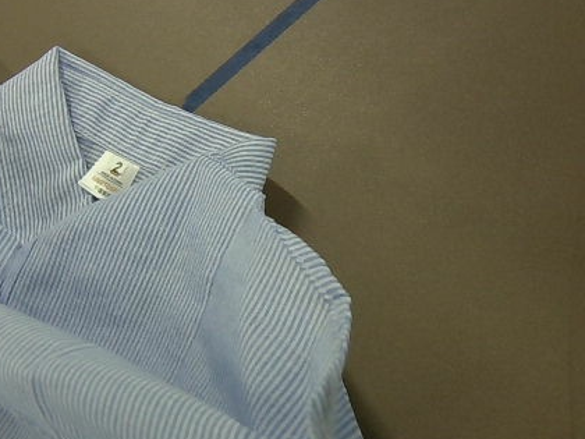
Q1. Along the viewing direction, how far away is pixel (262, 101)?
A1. Around 0.324 meters.

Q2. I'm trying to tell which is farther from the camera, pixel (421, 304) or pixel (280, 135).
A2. Pixel (280, 135) sits farther back.

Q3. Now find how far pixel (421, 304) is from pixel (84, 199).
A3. ~0.165 meters

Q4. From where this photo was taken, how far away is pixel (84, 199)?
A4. It's roughly 0.308 meters from the lens.

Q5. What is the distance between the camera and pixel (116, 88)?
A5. The camera is 0.335 meters from pixel (116, 88).

